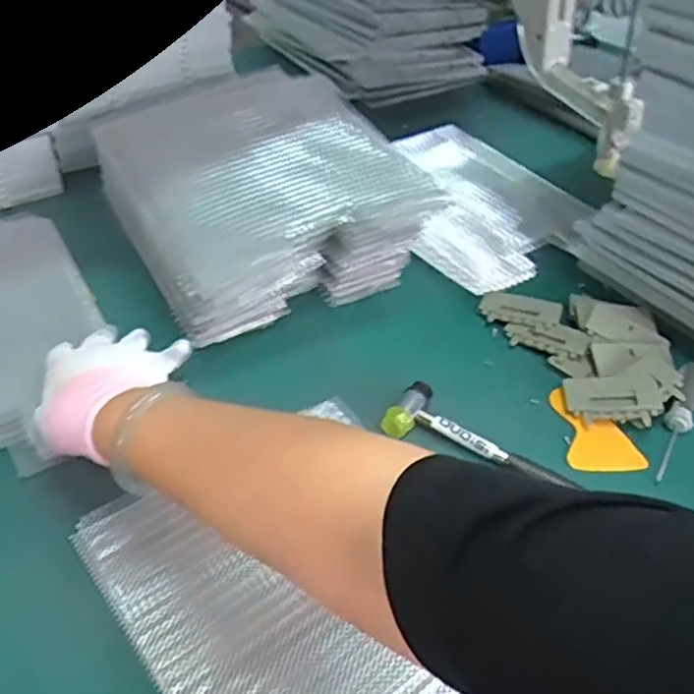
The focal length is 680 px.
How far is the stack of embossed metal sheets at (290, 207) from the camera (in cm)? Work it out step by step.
Opposite edges: (150, 275), (430, 178)
True size ≈ 32.0 cm
Size in pixels = √((430 − 150)² + (275 − 178)²) = 296 px
Depth = focal length × true size / size in pixels = 680 × 32.0 / 296 = 73.5 cm
